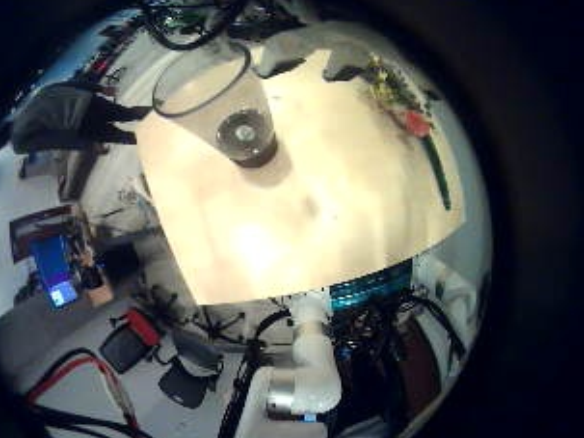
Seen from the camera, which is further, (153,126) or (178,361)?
(178,361)

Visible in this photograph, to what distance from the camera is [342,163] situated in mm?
351

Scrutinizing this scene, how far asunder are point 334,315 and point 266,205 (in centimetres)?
45.4

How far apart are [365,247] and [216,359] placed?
49.45 inches

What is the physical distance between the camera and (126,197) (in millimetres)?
677

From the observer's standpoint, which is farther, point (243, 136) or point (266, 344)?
point (266, 344)

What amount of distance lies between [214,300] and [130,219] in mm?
1746

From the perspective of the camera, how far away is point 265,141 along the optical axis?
23.6 centimetres

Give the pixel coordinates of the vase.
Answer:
(230, 110)

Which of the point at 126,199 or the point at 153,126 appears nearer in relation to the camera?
the point at 153,126

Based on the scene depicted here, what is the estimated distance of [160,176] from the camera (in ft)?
1.06

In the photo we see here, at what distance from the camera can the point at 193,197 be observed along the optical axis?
0.34 meters

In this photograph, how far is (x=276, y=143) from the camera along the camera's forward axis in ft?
1.04

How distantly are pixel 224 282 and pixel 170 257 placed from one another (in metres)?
1.25

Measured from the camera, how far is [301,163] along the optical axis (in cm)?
34.7

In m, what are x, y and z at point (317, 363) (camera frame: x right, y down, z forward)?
(0.077, 0.260, 0.199)

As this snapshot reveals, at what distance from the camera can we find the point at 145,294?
1.04 m

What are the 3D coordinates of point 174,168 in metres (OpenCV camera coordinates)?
(-0.324, -0.169, 0.324)
